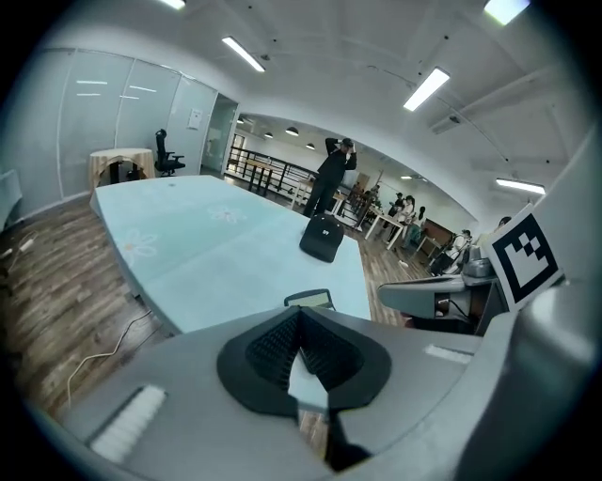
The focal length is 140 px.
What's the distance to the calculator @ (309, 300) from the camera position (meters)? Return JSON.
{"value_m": 0.27}

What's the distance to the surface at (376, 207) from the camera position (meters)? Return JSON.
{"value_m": 3.97}

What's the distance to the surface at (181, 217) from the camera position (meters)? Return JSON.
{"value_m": 0.40}

